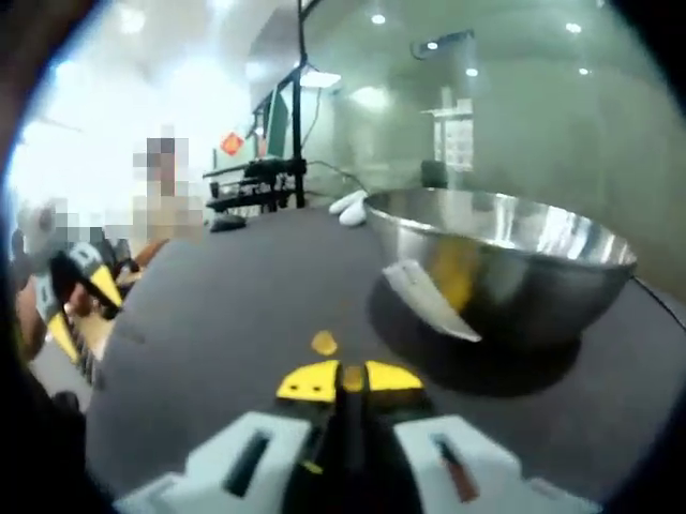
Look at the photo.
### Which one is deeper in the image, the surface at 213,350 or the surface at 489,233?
surface at 489,233

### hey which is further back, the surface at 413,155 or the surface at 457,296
surface at 413,155

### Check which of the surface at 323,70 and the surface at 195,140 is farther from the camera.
surface at 195,140

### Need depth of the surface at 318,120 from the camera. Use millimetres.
1100

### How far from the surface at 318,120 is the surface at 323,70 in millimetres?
320

